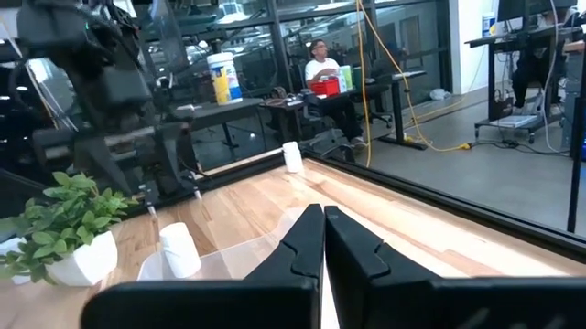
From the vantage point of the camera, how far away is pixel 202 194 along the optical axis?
73.6cm

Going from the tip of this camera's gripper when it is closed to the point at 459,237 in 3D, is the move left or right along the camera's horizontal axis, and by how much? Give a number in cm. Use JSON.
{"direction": "right", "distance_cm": 20.1}

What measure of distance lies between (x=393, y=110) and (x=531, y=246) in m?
3.311

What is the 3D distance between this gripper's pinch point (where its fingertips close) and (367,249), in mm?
40

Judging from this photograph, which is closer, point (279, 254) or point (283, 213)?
point (279, 254)

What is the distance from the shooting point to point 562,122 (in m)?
2.592

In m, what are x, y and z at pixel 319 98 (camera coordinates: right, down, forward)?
(0.180, -0.594, 2.613)

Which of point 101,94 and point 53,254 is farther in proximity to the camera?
point 53,254

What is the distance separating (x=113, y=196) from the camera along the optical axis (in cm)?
47.7

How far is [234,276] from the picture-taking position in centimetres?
40.6

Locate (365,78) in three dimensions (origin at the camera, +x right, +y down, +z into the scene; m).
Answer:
(0.731, -0.955, 3.226)

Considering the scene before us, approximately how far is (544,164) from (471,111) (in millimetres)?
2000

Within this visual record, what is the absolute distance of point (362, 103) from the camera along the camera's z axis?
3109mm

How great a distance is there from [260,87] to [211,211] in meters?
3.228

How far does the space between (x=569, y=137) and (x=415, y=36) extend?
7.917ft

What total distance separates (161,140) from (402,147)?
3.316 metres

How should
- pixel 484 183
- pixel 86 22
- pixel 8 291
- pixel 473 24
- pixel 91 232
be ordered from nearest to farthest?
1. pixel 86 22
2. pixel 91 232
3. pixel 8 291
4. pixel 484 183
5. pixel 473 24

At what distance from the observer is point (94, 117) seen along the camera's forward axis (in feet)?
1.159

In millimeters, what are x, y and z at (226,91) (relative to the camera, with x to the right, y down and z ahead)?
(-314, -322, 1291)

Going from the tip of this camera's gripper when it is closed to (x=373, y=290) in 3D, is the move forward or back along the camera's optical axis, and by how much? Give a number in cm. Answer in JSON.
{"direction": "back", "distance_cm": 5.3}

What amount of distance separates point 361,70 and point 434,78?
2.112 m

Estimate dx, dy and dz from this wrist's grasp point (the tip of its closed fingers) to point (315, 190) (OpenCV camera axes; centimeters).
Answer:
(2.5, 3.4, 51.7)

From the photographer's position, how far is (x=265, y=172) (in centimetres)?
80.1

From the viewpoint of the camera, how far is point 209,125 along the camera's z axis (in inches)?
47.66

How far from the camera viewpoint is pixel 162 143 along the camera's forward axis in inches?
15.53

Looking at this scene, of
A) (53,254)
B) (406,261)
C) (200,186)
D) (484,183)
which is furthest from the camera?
(484,183)

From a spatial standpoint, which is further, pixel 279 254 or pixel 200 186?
pixel 200 186
